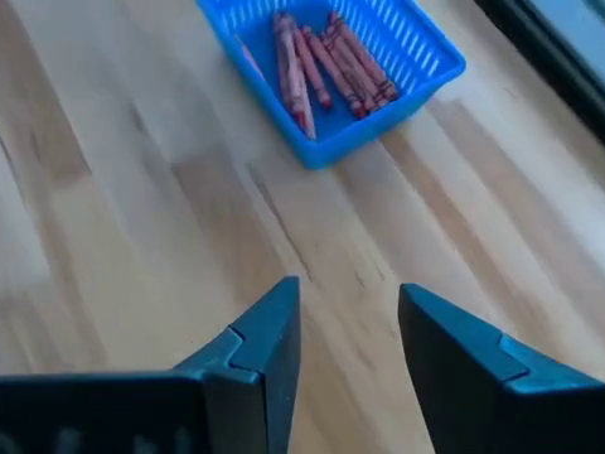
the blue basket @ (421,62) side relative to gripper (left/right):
right
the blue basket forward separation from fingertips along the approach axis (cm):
19.2
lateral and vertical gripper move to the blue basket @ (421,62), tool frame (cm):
5.4 to the right and 6.3 up
